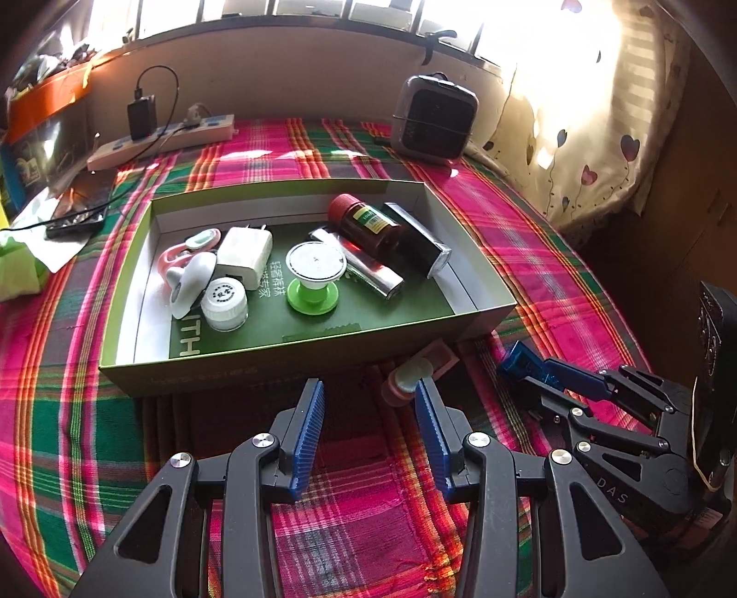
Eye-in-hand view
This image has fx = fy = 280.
Query: Tell me the distance from the camera to the green-footed spool at (313, 276). Measure in millimeters.
Result: 146 mm.
Query: Say the depth of the blue translucent USB stick at (525, 364). Measure in millimeters.
Result: 167 mm.
Query: Based on this photo, what's the distance between the white cap at (226, 304) and the white charger at (244, 253) (millimeters)?
Result: 40 mm.
Query: Distance of the brown bottle at (369, 226) relative to the green-footed spool at (313, 276) (millimeters)?
Result: 67 mm.
Query: Camera-wise, the open green box at (295, 352) or the small grey heater at (433, 120), which is closer?
Result: The open green box.
Query: Estimate the camera's range to the brown bottle at (369, 226). Measure in millimeters.
Result: 190 mm.
Query: What's the camera's distance to the point at (568, 159) (millimeters)?
Result: 430 mm.
Query: Which is the more distant of the white cap at (226, 304) and the point at (308, 173)?
Result: The point at (308, 173).
